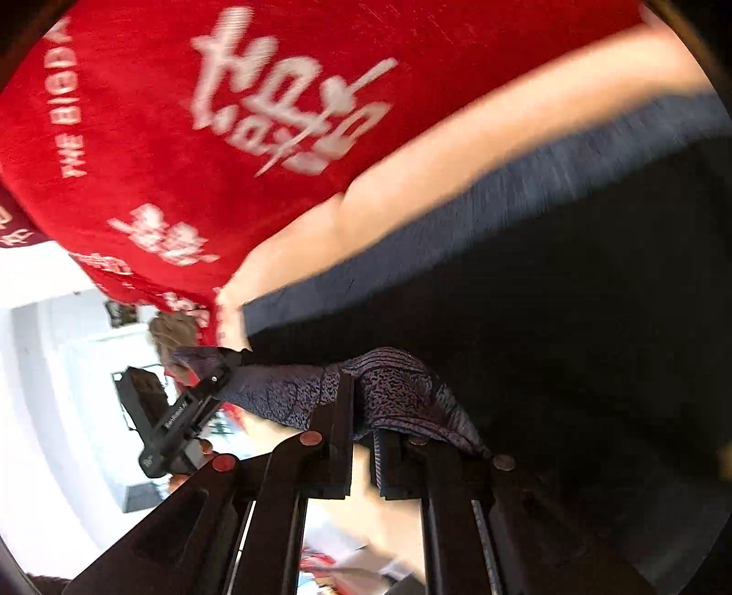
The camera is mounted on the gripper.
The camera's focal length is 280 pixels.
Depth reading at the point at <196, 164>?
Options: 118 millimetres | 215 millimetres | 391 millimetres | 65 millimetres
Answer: 215 millimetres
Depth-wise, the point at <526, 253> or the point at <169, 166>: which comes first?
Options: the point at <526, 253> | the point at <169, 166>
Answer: the point at <526, 253>
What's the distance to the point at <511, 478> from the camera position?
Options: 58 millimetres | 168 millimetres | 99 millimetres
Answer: 58 millimetres
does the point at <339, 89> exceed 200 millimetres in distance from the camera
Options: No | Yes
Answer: No
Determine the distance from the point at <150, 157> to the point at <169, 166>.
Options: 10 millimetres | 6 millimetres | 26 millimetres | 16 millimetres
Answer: 26 millimetres
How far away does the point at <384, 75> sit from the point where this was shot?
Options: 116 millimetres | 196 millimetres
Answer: 116 millimetres
